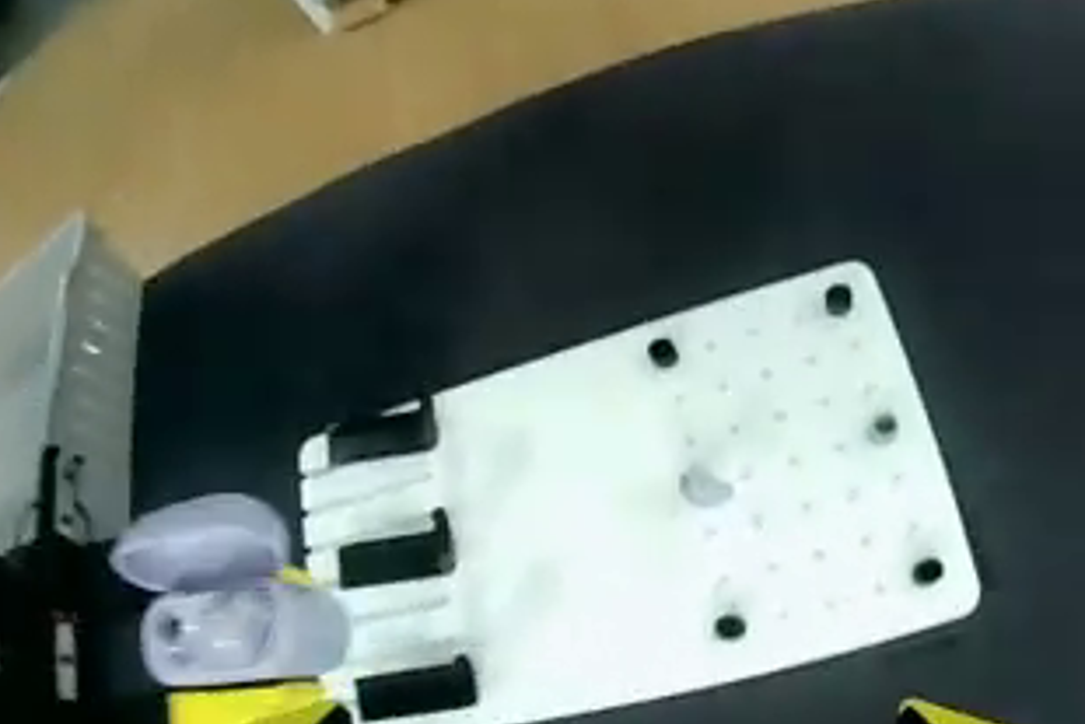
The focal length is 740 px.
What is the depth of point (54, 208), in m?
1.869
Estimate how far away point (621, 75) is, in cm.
38.8
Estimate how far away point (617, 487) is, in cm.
31.8
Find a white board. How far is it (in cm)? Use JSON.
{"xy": [589, 592], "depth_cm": 30.9}
